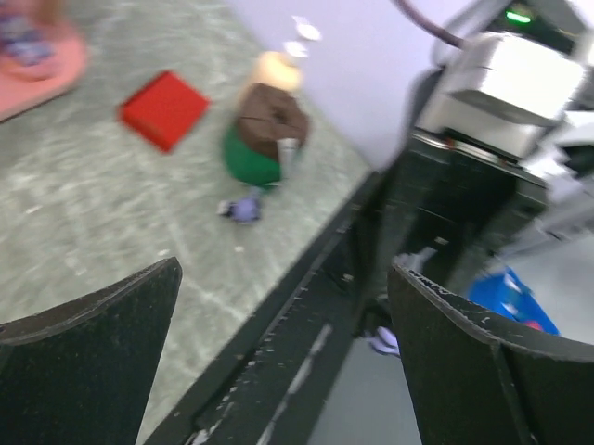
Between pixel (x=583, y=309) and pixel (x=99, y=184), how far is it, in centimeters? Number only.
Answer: 103
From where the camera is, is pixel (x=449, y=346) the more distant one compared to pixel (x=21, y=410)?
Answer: yes
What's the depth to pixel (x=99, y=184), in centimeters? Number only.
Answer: 44
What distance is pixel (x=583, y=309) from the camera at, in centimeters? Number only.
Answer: 85
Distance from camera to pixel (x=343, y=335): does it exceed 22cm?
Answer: yes
